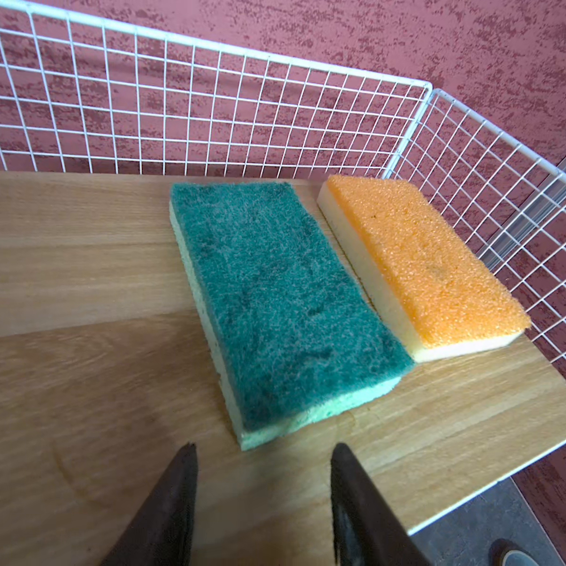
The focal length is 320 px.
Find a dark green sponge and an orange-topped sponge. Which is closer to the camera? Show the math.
Dark green sponge: at (306, 354), depth ≈ 11.2 cm
Orange-topped sponge: at (445, 305), depth ≈ 15.1 cm
Compare the depths: 11.2 < 15.1
Closer: dark green sponge
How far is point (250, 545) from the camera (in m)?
0.092
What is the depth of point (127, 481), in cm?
9.4
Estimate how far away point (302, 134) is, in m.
0.351
